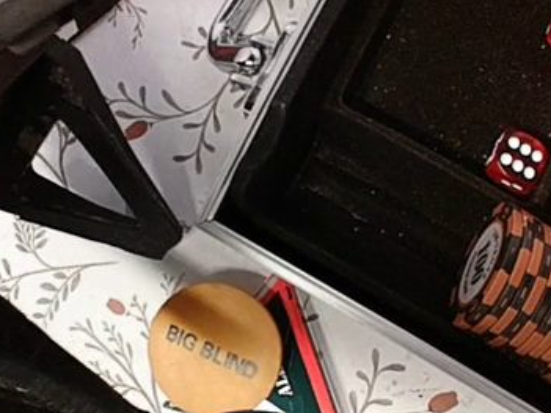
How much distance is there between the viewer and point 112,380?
199 mm

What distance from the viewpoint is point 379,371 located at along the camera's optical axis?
0.177 m

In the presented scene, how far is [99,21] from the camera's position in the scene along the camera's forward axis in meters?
0.214

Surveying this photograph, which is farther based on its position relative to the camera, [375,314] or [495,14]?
[495,14]

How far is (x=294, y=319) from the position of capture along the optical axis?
183 mm

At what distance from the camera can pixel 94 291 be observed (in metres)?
0.204

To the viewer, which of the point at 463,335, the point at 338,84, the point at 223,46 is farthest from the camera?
the point at 223,46

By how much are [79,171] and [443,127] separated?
0.141 m

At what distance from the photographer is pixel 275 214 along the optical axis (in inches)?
6.63

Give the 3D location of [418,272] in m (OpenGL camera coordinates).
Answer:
(0.046, -0.021, -0.169)

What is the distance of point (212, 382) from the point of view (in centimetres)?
17.5

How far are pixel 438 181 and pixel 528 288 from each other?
0.161 ft

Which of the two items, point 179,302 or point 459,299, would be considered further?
point 179,302

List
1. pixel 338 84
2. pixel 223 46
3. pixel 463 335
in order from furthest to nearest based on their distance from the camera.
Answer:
pixel 223 46, pixel 338 84, pixel 463 335

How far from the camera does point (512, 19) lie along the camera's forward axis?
0.170 meters

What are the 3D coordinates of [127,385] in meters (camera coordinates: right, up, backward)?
(-0.058, -0.070, -0.197)

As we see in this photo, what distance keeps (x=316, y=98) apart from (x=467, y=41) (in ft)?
0.197

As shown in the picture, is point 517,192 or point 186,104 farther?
point 186,104

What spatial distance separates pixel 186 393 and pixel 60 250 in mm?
81

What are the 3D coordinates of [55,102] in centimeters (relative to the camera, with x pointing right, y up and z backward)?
(-6.8, 3.4, -15.7)

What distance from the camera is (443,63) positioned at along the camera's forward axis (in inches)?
6.90

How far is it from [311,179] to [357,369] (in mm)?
67

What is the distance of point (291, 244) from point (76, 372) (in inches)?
3.04
